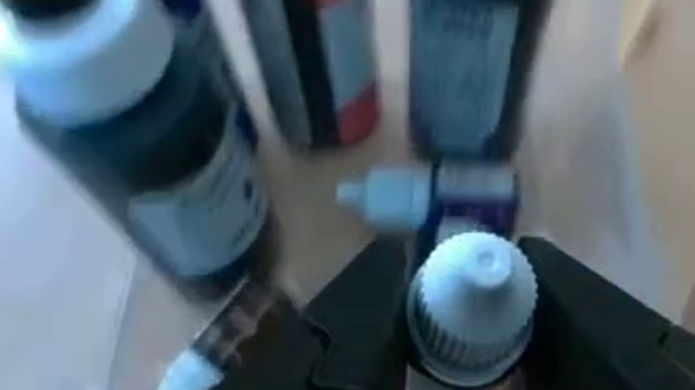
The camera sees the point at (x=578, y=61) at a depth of 21.9 centimetres.
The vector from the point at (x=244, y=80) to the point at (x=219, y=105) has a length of 9.1 centimetres.
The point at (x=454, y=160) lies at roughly 19.1 centimetres from the camera.
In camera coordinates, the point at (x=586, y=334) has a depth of 7.6 centimetres.
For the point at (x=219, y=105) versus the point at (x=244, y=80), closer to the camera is the point at (x=219, y=105).
